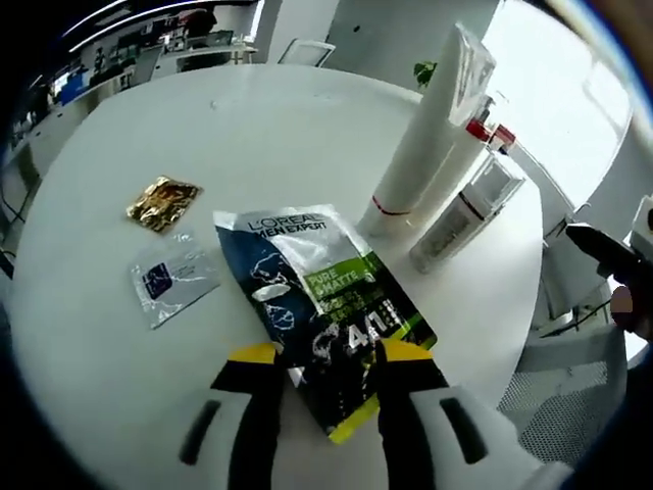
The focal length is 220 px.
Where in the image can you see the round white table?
(92, 368)

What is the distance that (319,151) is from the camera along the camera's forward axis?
267mm

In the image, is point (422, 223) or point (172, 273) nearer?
point (172, 273)

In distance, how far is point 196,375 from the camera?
96 mm

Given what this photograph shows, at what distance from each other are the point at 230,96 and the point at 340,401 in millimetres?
521

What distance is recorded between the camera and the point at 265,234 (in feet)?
0.48

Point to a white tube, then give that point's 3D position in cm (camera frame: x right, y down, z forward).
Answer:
(429,133), at (6.3, -7.1, 11.5)

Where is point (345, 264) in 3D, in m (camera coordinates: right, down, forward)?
(0.011, 0.016, 0.166)

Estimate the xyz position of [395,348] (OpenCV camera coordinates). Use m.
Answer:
(0.030, 0.049, 0.089)

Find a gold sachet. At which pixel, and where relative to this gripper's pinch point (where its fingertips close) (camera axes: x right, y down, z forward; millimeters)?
(161,201), offset (-161, -92, 34)

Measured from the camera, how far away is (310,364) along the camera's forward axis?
118 millimetres

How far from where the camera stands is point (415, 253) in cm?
18.5

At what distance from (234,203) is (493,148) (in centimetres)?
131.6

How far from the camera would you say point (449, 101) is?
0.308 feet

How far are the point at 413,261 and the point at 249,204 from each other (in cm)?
16.0

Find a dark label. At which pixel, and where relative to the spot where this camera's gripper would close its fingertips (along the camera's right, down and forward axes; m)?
(156, 281), offset (-0.127, -0.023, -0.004)

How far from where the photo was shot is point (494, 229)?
0.956ft

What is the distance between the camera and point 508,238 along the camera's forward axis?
29.5cm

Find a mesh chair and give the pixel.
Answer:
(571, 408)

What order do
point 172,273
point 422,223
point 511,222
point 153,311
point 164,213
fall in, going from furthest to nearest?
point 511,222 > point 422,223 > point 164,213 > point 172,273 > point 153,311

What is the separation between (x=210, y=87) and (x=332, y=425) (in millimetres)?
655

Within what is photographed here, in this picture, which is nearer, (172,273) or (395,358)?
(395,358)
